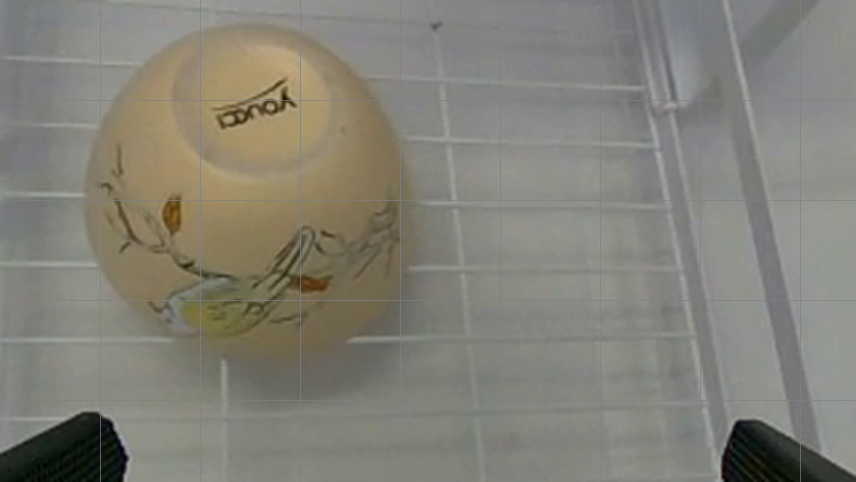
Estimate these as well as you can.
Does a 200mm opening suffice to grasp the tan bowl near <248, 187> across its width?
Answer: yes
